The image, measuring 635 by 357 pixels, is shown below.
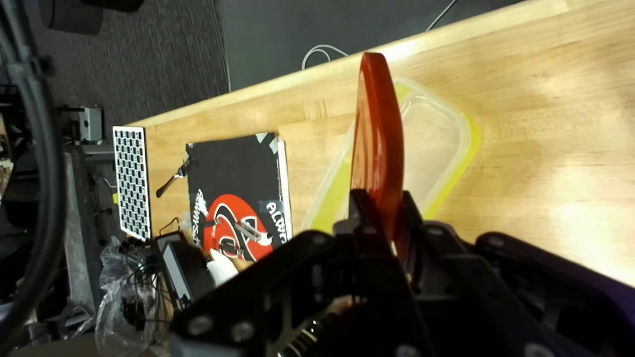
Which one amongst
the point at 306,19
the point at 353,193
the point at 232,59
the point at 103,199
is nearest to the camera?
the point at 353,193

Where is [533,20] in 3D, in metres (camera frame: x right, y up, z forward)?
(0.191, 0.141, 0.322)

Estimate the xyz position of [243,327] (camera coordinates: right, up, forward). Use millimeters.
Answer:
(-17, -35, 86)

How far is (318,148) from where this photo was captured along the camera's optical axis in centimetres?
50.8

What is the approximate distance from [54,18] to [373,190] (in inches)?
163.24

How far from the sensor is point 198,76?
95.68 inches

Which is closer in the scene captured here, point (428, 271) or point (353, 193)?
point (428, 271)

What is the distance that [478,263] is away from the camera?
0.10m

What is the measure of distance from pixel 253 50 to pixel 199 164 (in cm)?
149.2

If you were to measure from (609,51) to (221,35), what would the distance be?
2229 millimetres

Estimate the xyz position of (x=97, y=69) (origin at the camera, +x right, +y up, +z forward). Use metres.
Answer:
(-2.206, 1.093, 3.646)

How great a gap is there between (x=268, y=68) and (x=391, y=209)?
1.94 meters

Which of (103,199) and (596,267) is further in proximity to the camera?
(103,199)

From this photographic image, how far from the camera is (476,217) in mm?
374

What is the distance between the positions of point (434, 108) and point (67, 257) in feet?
7.45

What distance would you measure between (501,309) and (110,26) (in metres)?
4.02

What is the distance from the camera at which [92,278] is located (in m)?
1.85

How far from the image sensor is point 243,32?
2.08 m

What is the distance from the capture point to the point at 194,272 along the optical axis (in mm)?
710

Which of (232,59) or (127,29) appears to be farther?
(127,29)

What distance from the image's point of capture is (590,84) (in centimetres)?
30.0

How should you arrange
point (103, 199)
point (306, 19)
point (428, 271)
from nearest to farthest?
point (428, 271)
point (306, 19)
point (103, 199)

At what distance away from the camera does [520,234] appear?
350mm
